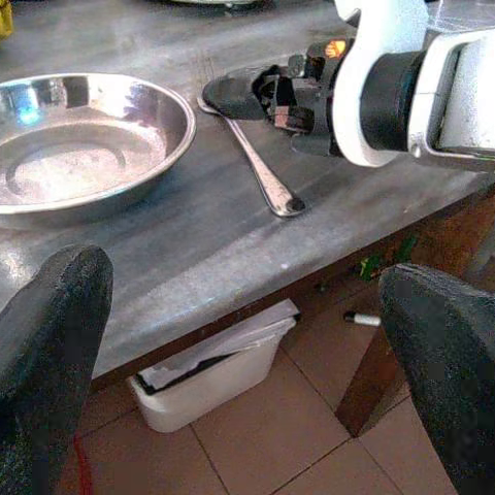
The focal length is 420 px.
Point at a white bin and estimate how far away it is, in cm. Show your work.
Pixel: (207, 367)
Opposite edges: (140, 409), (281, 339)
Size in the image = √((281 − 140)² + (409 − 339)²) = 157 px
Actual size ≈ 28.7 cm
Distance from the camera = focal length × actual size ÷ size in the image = 420 × 28.7 ÷ 157 = 76.8 cm
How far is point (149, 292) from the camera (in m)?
0.191
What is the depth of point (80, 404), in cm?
7.9
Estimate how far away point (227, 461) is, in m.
0.807
